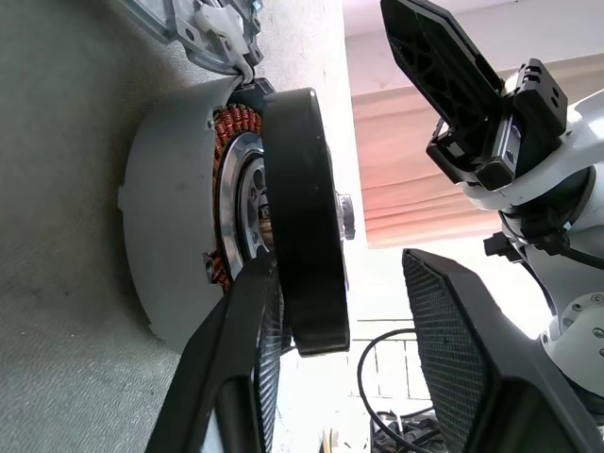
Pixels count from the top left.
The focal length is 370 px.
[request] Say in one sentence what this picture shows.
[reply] A robot gripper's fingers are positioned around a black part at the open end of a motor-like assembly, with another robot arm nearby.
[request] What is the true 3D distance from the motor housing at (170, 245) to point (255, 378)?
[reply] 0.042 meters
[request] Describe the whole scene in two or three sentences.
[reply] A wrist camera looks past two dark, ridged gripper fingers at a grey, rounded housing with copper-coloured windings inside, resting on a grey surface. A black, flat-sided part sits at the open face of the housing, between the fingers. On the right, a white robot arm with a black gripper is visible, with a pinkish curtain in the background.
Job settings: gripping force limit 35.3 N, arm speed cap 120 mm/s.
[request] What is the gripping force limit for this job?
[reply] 35.3 N
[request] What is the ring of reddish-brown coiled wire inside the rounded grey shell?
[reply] It looks like the copper windings of an electric motor.
